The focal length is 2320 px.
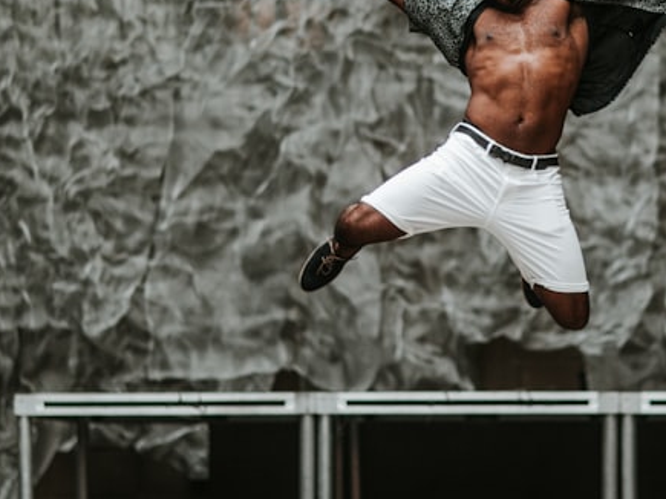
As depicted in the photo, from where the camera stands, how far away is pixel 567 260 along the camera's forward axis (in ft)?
25.2

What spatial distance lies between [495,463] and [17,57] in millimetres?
3485

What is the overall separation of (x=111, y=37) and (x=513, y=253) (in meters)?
4.77

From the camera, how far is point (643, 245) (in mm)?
11723

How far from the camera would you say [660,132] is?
1181 centimetres

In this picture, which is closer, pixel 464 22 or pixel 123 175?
pixel 464 22

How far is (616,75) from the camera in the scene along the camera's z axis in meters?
7.80

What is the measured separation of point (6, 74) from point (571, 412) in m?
3.51

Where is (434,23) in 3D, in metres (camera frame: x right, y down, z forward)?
(0.34, -0.76, 7.80)

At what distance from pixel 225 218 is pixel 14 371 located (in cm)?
133

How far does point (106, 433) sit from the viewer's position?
12.0 m

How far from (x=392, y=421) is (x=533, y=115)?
17.0 ft

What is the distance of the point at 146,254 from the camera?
12.0 metres

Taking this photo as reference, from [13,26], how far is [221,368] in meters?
2.08

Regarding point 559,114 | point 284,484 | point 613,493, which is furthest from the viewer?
point 284,484

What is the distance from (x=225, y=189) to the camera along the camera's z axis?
39.2 feet

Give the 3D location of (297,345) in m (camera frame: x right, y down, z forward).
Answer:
(-0.18, 0.49, 11.84)

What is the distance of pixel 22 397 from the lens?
36.1ft

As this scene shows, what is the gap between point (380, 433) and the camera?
1317 cm

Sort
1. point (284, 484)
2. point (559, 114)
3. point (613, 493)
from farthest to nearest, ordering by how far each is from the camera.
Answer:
1. point (284, 484)
2. point (613, 493)
3. point (559, 114)

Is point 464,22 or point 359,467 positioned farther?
point 359,467

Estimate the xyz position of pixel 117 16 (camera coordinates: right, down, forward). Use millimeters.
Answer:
(-1118, -1211, 12093)
